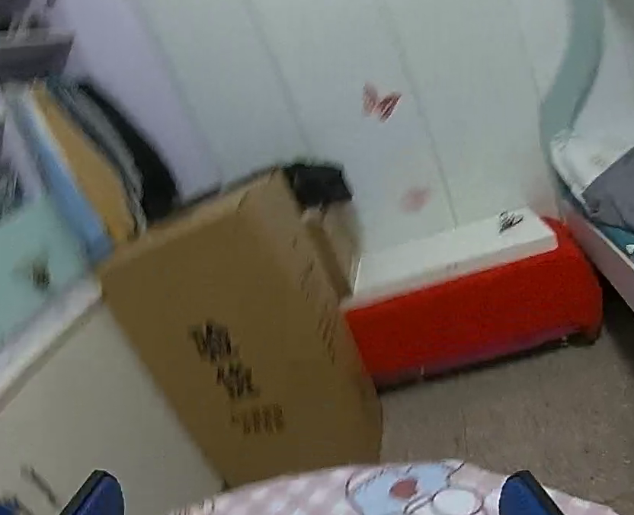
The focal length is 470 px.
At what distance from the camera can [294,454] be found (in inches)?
46.03

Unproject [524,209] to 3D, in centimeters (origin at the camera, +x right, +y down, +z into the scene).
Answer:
(70.6, -18.7, 150.5)

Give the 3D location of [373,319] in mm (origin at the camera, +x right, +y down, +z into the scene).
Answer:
(165, 180, 1369)

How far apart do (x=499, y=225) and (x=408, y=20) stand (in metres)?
0.73

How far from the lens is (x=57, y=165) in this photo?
1128mm

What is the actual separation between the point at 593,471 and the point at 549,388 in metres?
0.35

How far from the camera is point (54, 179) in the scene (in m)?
1.13

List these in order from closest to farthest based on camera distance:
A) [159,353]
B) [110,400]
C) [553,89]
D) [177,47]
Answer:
1. [110,400]
2. [159,353]
3. [553,89]
4. [177,47]

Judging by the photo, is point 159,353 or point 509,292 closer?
point 159,353

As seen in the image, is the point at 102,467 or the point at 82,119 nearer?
the point at 102,467

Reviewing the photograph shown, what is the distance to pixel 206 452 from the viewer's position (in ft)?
4.03

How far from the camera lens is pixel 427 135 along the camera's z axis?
1513 mm

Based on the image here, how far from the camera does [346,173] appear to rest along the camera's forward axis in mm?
1603

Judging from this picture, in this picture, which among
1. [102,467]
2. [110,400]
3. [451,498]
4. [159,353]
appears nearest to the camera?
[451,498]

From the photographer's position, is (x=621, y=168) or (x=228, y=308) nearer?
(x=228, y=308)

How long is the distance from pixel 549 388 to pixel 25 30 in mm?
2019

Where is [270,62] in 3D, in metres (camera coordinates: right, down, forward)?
(-0.150, -0.666, 1.490)

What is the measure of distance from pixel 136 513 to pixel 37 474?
11.60 inches

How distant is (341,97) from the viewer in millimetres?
1507

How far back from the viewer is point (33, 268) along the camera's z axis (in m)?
1.01

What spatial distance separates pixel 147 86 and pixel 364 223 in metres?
0.90

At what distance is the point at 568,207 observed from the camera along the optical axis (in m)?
1.38

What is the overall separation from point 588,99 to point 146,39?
148.6 centimetres
